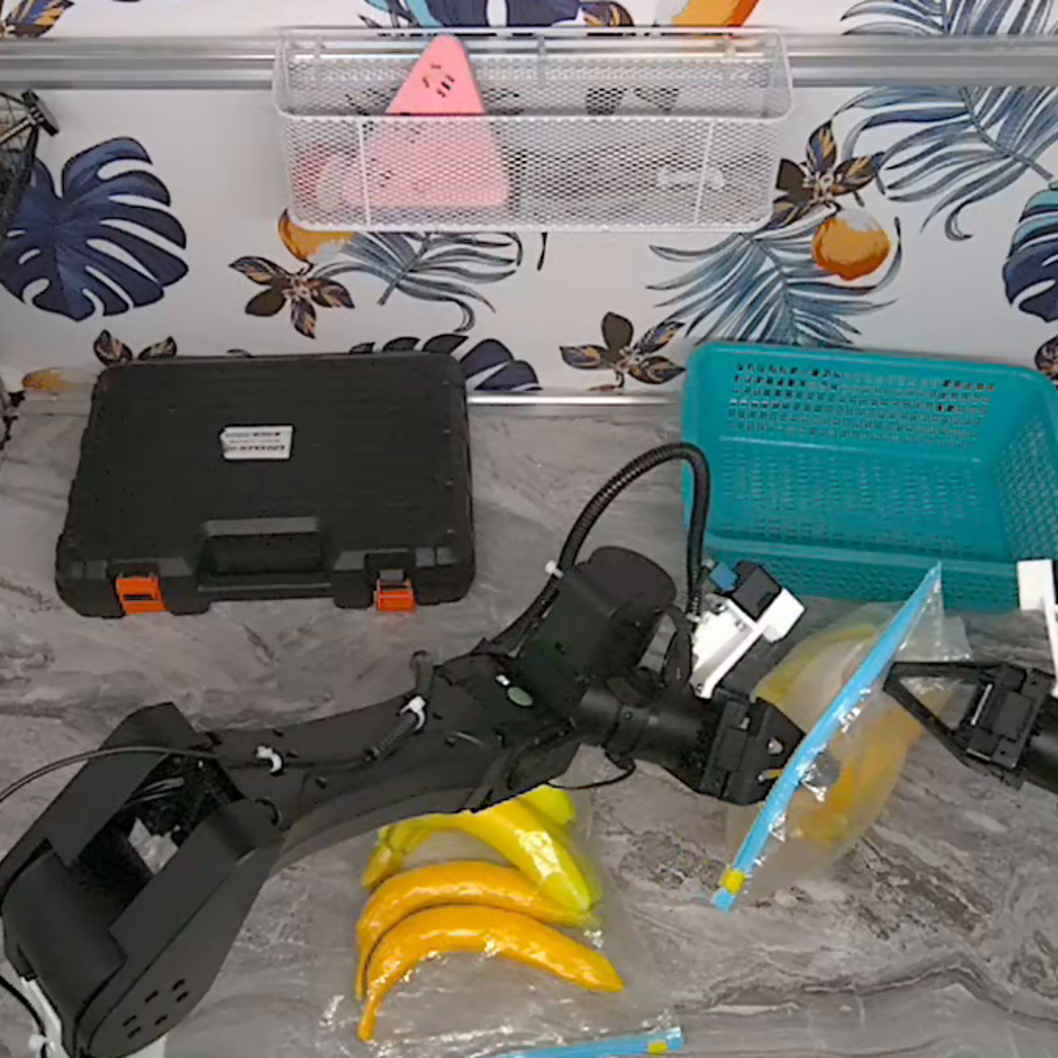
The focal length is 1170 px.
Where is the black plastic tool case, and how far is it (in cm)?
(199, 460), 110.1 cm
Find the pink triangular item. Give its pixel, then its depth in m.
(436, 135), 0.939 m
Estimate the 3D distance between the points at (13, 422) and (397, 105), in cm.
59.6
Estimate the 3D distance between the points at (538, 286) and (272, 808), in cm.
77.1
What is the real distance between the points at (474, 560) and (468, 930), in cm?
33.0
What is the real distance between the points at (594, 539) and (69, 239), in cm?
58.6
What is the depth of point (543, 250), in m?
1.133
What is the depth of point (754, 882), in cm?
69.3
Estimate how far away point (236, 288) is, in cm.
117.4
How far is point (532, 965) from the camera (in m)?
0.853
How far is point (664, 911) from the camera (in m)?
0.901
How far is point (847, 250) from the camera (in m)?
1.130
